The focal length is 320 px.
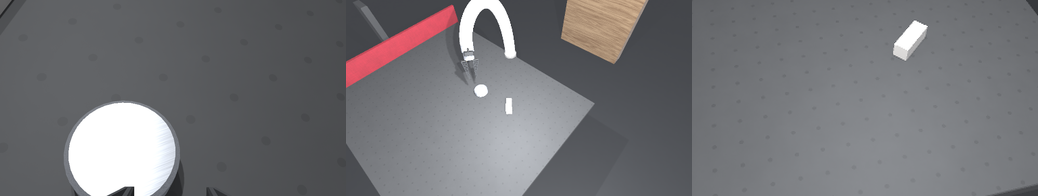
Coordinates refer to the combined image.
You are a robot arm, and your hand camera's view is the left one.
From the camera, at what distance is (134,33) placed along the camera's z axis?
12.97 inches

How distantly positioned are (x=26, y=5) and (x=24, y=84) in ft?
0.313

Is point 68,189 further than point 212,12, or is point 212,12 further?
point 212,12

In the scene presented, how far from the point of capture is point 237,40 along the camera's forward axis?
1.123ft

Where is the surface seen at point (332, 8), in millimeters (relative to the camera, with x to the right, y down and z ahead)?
(192, -108, 385)

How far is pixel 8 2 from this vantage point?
12.79 inches

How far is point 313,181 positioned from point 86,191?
191 mm

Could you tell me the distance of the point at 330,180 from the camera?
0.278 meters

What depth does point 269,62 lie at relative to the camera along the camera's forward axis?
13.11 inches

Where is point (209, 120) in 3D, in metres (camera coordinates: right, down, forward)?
(0.034, 0.020, 0.292)

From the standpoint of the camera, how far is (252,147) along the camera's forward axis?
0.933 ft

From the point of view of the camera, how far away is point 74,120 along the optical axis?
0.905 ft

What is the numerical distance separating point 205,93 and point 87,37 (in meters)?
0.131

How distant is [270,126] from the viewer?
297 mm

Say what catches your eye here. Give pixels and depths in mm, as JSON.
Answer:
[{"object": "can", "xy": [122, 151], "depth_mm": 232}]

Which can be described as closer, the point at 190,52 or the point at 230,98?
the point at 230,98

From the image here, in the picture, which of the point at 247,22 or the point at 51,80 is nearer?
the point at 51,80

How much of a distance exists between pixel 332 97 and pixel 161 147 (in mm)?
193
